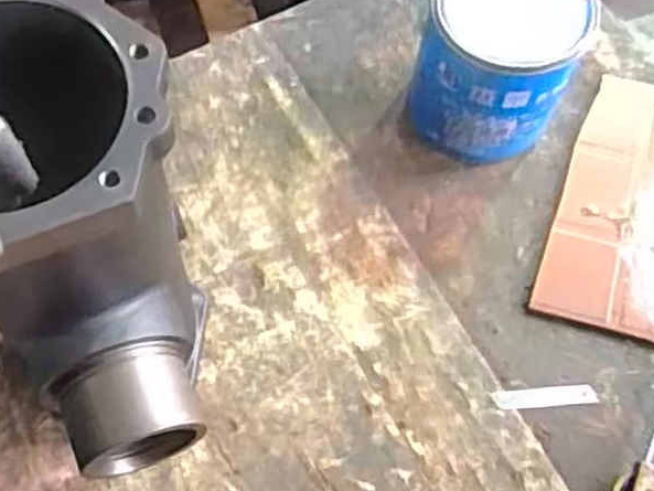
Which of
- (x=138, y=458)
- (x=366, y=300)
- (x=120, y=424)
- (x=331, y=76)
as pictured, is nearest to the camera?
(x=120, y=424)

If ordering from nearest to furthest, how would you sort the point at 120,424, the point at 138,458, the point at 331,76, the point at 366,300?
the point at 120,424 < the point at 138,458 < the point at 366,300 < the point at 331,76

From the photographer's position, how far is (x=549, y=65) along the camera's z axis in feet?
2.72

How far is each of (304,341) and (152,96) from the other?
431 millimetres

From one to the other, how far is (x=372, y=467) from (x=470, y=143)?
1.195 ft

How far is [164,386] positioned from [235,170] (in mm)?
418

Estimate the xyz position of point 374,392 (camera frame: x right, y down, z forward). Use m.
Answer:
(0.047, 0.147, 0.853)

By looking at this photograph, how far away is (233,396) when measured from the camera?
84.4cm

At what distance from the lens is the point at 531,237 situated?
0.94m

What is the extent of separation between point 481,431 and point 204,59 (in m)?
0.53

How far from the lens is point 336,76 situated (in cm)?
101.0

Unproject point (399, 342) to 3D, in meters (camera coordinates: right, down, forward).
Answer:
(0.074, 0.100, 0.877)

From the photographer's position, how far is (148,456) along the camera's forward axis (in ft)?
2.09

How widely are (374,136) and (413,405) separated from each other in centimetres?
31.2

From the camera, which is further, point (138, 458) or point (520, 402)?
point (520, 402)

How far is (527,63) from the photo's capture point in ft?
2.74

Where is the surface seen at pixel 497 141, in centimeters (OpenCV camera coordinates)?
(17.8, -10.8, 93.3)

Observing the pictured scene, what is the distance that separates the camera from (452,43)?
33.50 inches

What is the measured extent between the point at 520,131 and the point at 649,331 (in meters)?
0.24

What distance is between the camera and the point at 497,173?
0.97 meters

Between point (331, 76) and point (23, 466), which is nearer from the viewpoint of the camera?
point (23, 466)

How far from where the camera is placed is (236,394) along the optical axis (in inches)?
33.26
